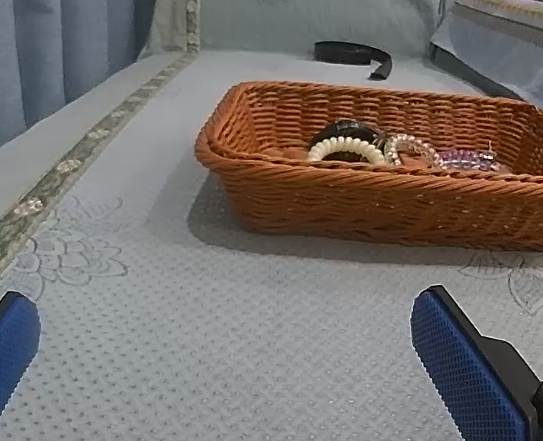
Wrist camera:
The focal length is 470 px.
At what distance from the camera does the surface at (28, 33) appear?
65.3cm
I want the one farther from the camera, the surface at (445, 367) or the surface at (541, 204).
the surface at (541, 204)
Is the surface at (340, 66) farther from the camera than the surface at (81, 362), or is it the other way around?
the surface at (340, 66)
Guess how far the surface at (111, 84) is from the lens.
78.5cm
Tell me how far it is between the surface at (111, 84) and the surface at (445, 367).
80.9cm
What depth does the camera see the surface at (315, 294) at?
25.7cm
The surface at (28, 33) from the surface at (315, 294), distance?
66.8cm
